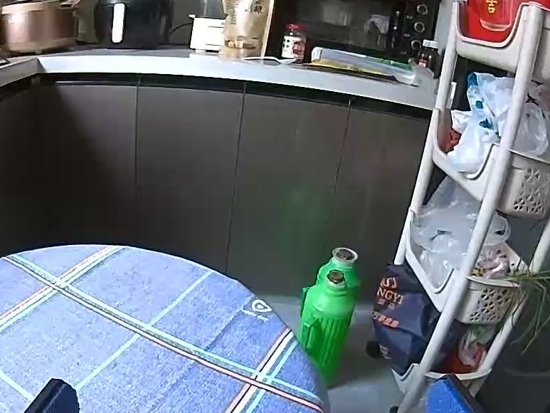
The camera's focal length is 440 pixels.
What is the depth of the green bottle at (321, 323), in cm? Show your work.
Actual span ≈ 12.9 cm
Endpoints: (300, 320), (349, 329)
Apparent span = √((349 - 300)² + (329 - 320)²) = 50 px
Depth = focal length × actual span / apparent span = 440 × 12.9 / 50 = 113.5 cm
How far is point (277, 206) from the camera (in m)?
1.33
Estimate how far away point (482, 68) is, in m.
0.88
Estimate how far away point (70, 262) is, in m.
0.62
